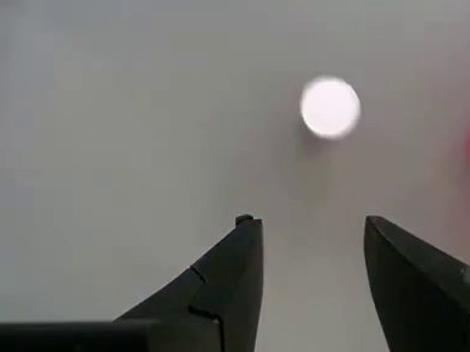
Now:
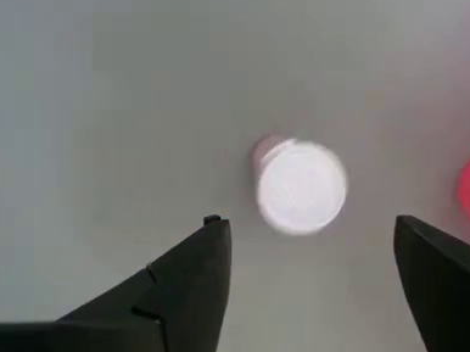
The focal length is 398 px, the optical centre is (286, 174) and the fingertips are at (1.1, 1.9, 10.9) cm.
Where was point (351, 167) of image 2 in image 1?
[380, 127]
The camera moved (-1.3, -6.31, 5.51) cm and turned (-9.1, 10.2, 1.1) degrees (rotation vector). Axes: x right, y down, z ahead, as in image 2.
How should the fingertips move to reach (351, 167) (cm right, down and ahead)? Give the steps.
Match in image 1: (380, 127)
Lens distortion: small
With the camera's turn undone = (380, 127) rotated by (9.1, -10.2, -1.1) degrees = (308, 62)
Shift in y = 62 - 167 = -105 px
Pixels from centre = 62 - 174 = -112 px
Depth = (focal length · move down - pixels from centre · move ahead) / shift = (398 · (-6.31) - (-112) · 5.51) / (-105) = (-2511.38 - (-617.12)) / (-105) = -1894.26 / (-105) = 18.0 cm
Right of the camera = (x - centre x) · depth / focal length = (351 - 286) · 18.0 / 398 = 2.9 cm
Down from the camera = (y - centre y) · depth / focal length = (167 - 174) · 18.0 / 398 = -0.3 cm
Offset = (right, down, depth) - fingertips = (2.9, -0.3, 18.0) - (1.1, 1.9, 10.9) = (1.8, -2.2, 7.1) cm
Would closing now pinch that exact spot? no
